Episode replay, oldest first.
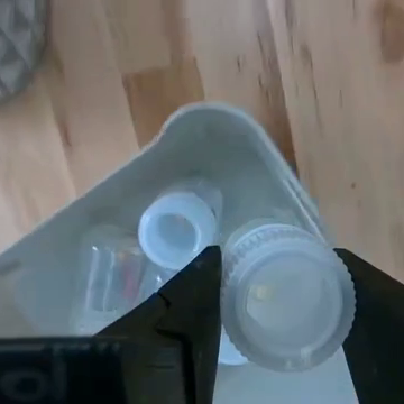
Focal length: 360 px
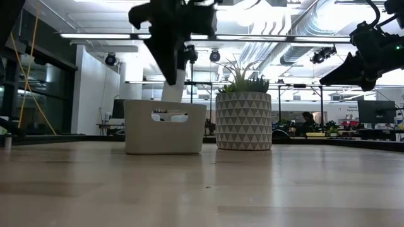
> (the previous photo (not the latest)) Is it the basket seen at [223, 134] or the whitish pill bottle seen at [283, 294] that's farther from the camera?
The basket
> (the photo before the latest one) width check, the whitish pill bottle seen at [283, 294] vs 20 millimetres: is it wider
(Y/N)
Y
